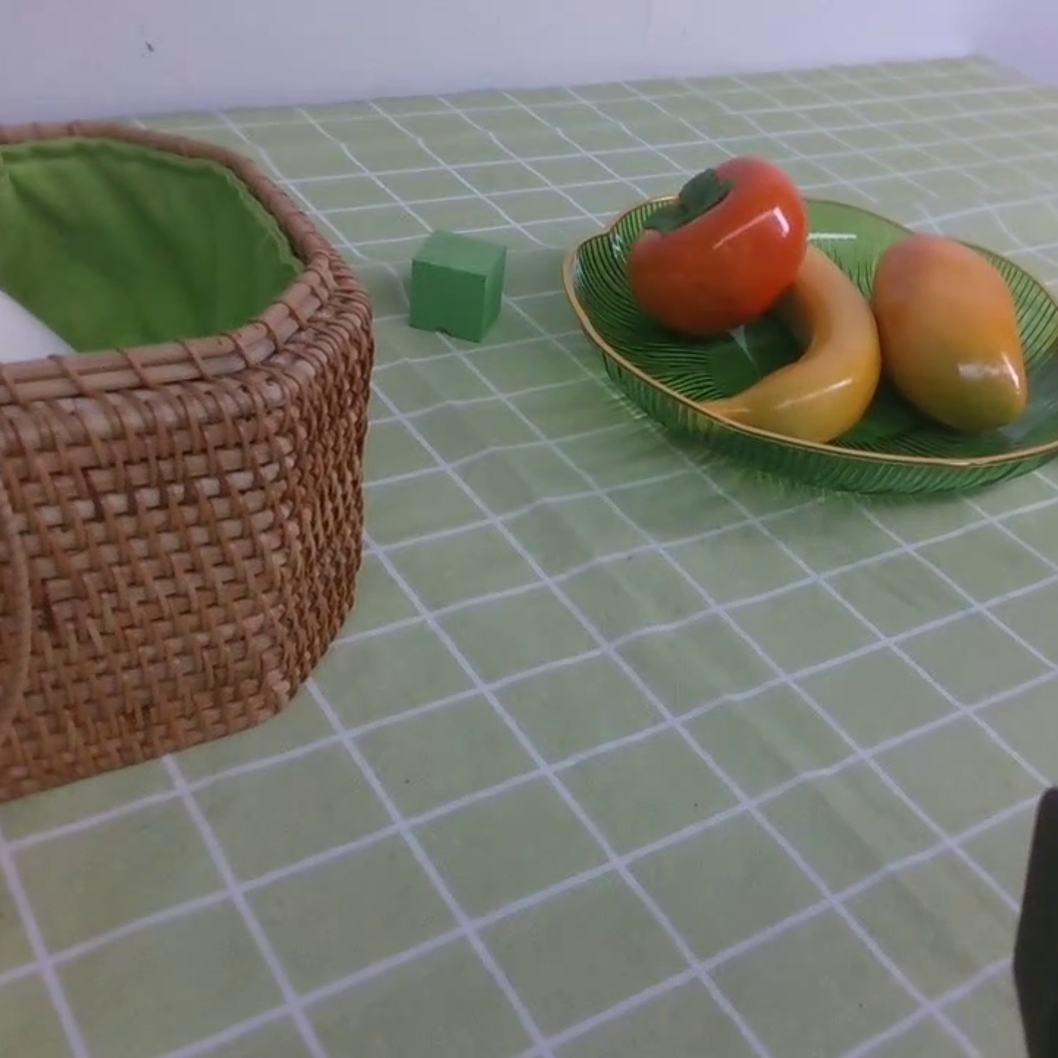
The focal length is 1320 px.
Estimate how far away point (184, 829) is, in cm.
37.0
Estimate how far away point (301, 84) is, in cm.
83.5
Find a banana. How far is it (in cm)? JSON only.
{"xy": [810, 398], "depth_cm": 55.0}
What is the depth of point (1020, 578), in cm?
54.3
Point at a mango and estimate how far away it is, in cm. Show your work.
Pixel: (941, 291)
Opposite edges: (933, 235), (963, 431)
Size in pixels = √((963 - 933)² + (431 - 235)²) = 198 px
True size ≈ 9.3 cm
Distance = focal length × true size / size in pixels = 1320 × 9.3 / 198 = 62.0 cm
